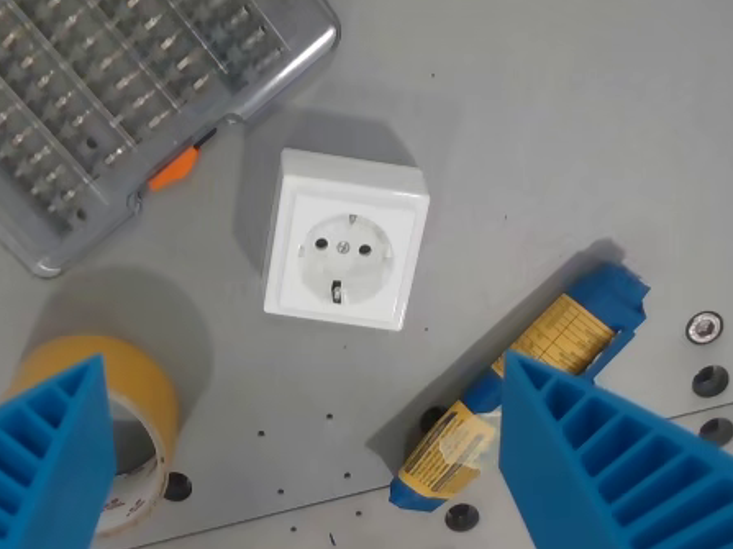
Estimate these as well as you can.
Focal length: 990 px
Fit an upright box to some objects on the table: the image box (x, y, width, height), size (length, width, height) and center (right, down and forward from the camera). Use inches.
- white power socket: [264, 149, 166, 182], [2.4, 2.4, 2.0], [-0.4, -0.7, 17.2] in

